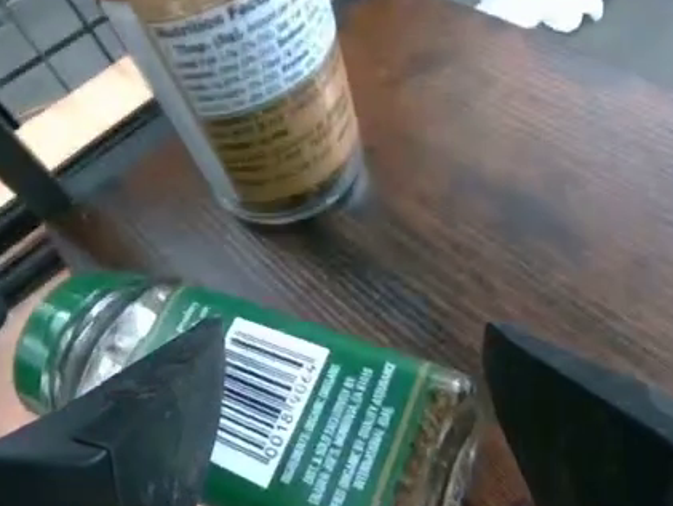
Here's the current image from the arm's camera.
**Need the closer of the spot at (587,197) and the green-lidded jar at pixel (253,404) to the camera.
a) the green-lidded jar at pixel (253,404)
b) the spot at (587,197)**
a

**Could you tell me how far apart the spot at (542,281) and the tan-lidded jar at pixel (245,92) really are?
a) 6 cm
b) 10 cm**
b

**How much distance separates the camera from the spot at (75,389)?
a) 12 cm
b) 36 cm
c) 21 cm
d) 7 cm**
a

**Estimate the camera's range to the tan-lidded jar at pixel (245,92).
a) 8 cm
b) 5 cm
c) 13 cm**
c

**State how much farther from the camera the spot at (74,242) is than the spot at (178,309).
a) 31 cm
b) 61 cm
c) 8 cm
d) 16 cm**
c

